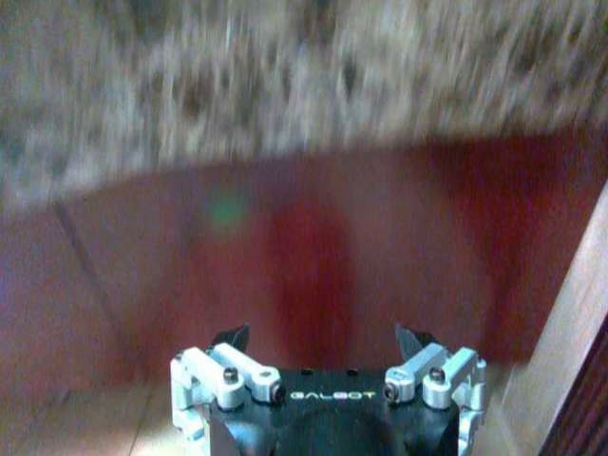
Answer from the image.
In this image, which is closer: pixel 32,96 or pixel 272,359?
pixel 32,96
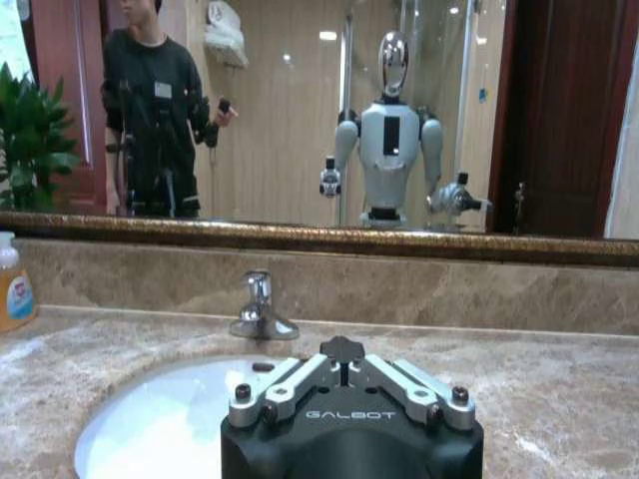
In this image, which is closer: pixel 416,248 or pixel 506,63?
pixel 416,248
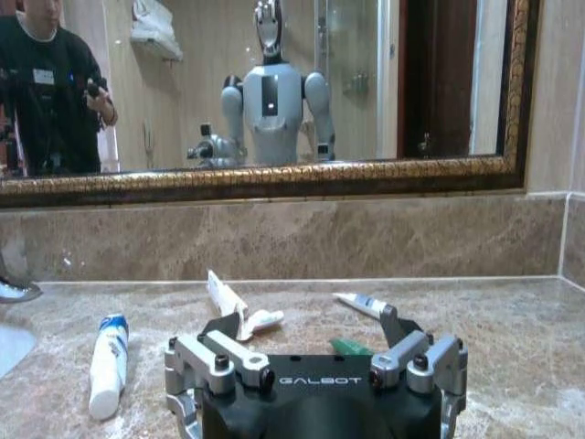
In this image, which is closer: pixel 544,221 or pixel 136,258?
pixel 544,221
